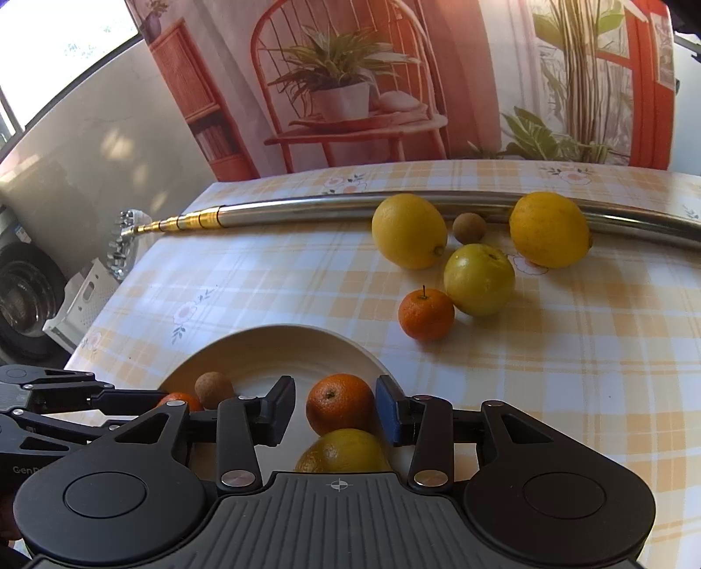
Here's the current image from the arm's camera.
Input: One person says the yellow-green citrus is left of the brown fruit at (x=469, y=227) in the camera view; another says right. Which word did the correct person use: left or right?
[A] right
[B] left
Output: B
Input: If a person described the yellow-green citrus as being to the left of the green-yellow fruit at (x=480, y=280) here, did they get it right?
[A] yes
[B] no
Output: A
